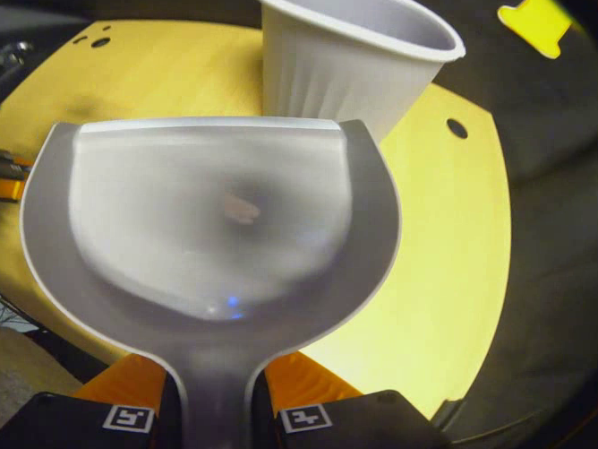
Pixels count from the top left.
Does the surface at column 131, row 321 appear deeper in the image than the dustpan seen at column 211, row 211?
A: Yes
B: No
B
Not the pixel distance, the real one: how far is the surface at column 248, row 152 from the surface at column 79, row 116?
A: 248 millimetres
B: 461 millimetres
B
What is the depth value of the surface at column 117, row 241?
A: 73 millimetres
B: 147 millimetres
B
Compute the norm of the vector from the dustpan seen at column 211, row 211 to the surface at column 3, row 110.
A: 370 millimetres
B: 187 millimetres
C: 734 millimetres
D: 94 millimetres
C
Need depth of the surface at column 79, row 116 from the camera.
A: 267 millimetres
B: 127 millimetres
C: 386 millimetres
D: 184 millimetres
C
is the surface at column 248, row 152 nearer to camera compared to the surface at column 354, row 349
A: No
B: Yes
B
